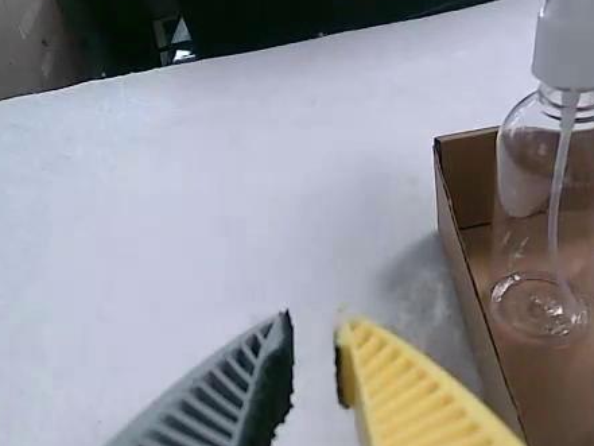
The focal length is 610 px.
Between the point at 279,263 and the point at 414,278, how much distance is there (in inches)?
3.16

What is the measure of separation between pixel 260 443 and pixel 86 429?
0.231 metres

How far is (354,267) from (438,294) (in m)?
0.051

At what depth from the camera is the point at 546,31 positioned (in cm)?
20.5

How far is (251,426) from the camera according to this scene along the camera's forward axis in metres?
0.099

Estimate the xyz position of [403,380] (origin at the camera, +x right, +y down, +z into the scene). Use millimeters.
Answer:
(20, 29, 113)

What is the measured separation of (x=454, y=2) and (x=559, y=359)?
54.7 cm

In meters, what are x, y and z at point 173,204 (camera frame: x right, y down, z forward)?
(-0.084, -0.013, 0.421)

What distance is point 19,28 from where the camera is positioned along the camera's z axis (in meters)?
1.986

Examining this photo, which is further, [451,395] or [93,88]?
[93,88]

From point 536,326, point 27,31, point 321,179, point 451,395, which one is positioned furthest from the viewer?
point 27,31

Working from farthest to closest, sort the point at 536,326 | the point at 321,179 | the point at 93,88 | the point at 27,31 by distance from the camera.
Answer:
1. the point at 27,31
2. the point at 93,88
3. the point at 321,179
4. the point at 536,326

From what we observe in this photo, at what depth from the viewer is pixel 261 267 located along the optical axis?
36.2 cm

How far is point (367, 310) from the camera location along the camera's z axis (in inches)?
12.73

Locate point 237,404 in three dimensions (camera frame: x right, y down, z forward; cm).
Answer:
(-1.0, 3.0, 10.3)

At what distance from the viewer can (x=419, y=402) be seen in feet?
0.347

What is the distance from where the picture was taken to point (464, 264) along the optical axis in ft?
0.881

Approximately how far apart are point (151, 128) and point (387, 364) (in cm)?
41.4

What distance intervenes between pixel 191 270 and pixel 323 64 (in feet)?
0.796

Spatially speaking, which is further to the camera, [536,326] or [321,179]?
[321,179]

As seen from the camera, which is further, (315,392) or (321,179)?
(321,179)

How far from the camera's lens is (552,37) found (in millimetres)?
203

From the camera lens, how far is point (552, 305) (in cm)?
27.3
